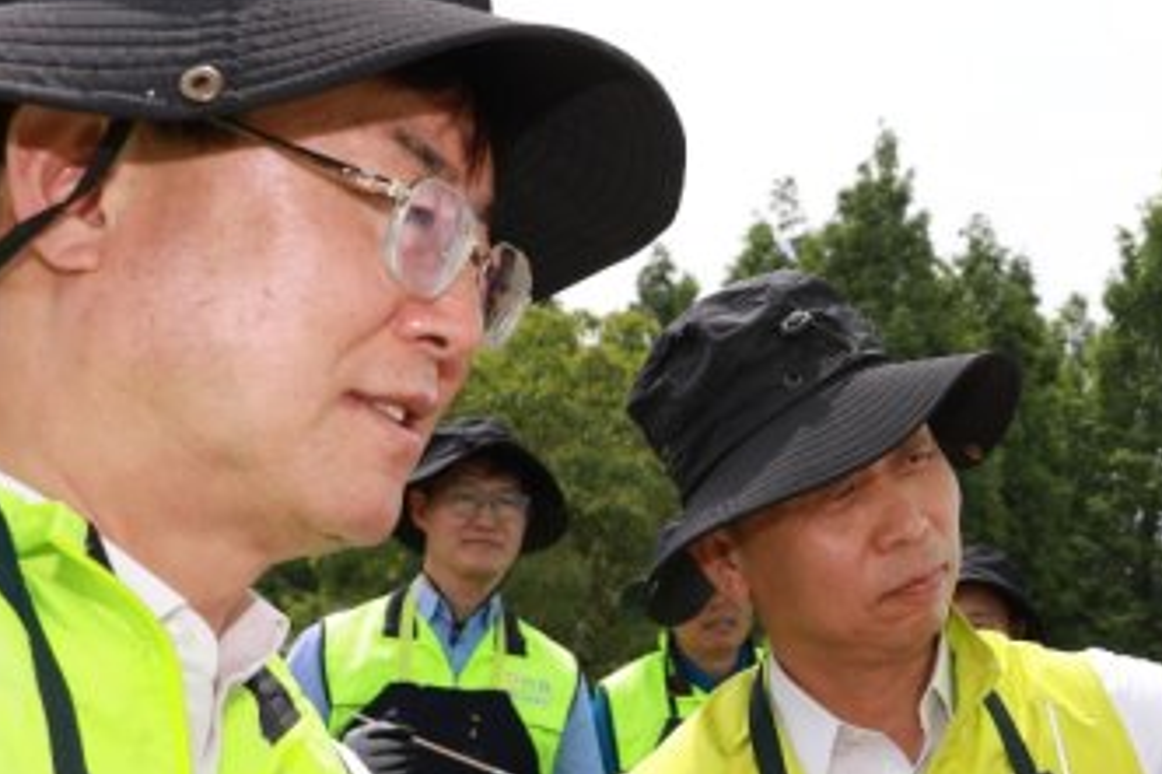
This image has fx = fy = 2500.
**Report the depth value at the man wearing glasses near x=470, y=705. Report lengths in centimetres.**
Around 283.4 centimetres.

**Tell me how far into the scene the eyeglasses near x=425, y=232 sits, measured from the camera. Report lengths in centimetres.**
About 96.0 centimetres from the camera.

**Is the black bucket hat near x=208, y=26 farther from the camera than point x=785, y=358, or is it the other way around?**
That's point x=785, y=358.

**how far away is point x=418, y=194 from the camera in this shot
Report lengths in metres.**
Depth: 0.954 metres.

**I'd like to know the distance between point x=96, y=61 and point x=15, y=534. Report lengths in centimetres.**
Around 16.7 centimetres.

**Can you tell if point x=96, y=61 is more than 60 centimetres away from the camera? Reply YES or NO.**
YES

